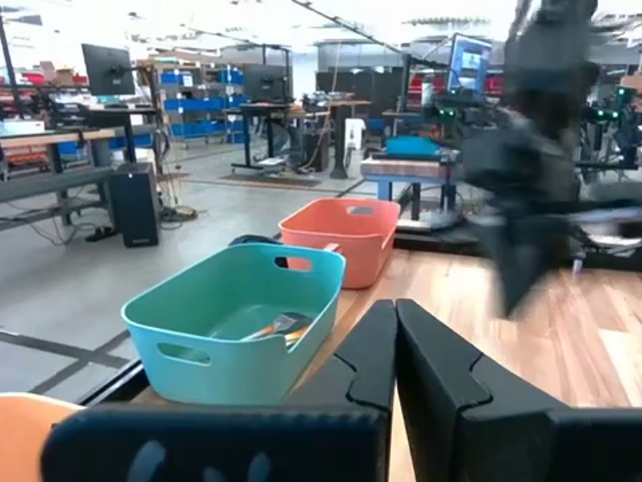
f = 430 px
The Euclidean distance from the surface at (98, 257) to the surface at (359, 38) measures 3.64 m.
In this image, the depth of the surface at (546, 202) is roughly 0.31 m.
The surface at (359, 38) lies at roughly 4.99 m from the camera.
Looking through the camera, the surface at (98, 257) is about 3.26 m away.
